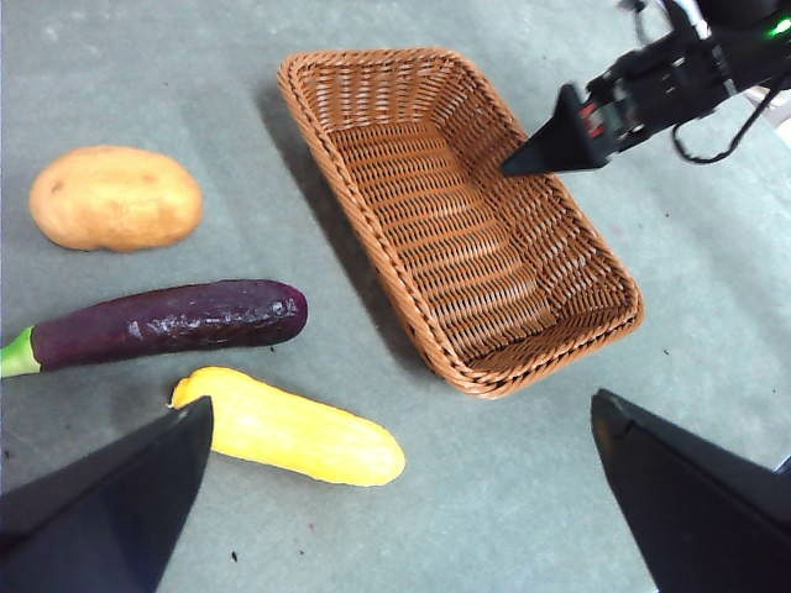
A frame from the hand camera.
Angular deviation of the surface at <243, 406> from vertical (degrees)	89
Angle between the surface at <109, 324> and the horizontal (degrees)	14
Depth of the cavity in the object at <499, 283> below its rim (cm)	5.7
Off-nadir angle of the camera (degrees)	38
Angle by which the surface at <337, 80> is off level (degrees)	75
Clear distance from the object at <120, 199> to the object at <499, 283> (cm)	7.9
